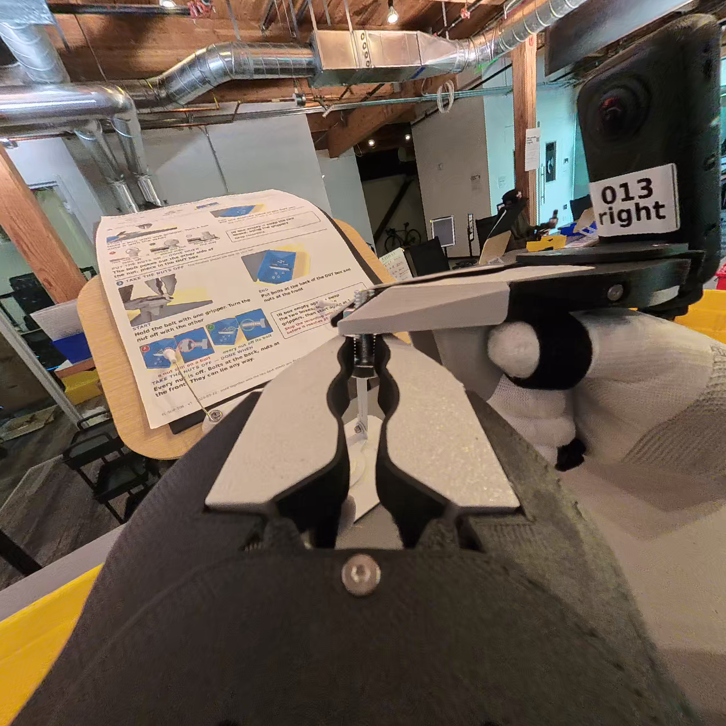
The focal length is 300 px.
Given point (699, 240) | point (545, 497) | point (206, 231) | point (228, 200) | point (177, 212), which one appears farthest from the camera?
point (228, 200)

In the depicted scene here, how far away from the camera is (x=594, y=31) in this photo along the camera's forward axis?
9.982ft

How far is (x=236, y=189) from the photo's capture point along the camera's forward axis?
3938mm

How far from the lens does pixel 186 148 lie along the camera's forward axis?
3.564m

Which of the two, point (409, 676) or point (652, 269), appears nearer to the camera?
point (409, 676)

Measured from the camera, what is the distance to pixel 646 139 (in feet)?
0.427

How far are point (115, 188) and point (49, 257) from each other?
193.6 cm

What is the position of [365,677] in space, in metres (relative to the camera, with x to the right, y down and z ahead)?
(0.000, 0.041, 0.039)

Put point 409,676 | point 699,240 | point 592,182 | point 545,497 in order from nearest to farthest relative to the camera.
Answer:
1. point 409,676
2. point 545,497
3. point 699,240
4. point 592,182

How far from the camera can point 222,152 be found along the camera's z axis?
3.763 m

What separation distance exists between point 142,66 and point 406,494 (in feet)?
14.244

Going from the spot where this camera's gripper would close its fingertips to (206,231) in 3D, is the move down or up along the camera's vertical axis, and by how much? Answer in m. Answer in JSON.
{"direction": "up", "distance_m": 0.162}

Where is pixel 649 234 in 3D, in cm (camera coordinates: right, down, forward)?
(14.0, -6.3, 14.9)

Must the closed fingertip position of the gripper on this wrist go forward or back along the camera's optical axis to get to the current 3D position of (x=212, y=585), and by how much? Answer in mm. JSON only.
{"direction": "back", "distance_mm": 95}

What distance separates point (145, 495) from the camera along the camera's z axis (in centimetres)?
199.9

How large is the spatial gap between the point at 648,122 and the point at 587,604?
7.03 inches

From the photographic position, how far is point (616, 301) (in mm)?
110

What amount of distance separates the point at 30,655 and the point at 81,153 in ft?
13.552

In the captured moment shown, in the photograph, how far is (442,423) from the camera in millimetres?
82

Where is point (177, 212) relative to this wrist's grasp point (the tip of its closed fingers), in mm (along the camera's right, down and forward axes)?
(-284, -221, 325)

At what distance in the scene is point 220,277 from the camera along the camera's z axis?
35.7 centimetres

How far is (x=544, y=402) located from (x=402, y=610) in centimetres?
13.3

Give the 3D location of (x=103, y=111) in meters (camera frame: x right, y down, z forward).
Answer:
(-1.705, -1.655, 2.003)

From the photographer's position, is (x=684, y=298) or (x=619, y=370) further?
(x=684, y=298)

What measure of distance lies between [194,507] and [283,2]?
441.6 cm

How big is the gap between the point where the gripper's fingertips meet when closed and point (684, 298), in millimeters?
161

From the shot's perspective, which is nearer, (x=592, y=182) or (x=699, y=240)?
(x=699, y=240)
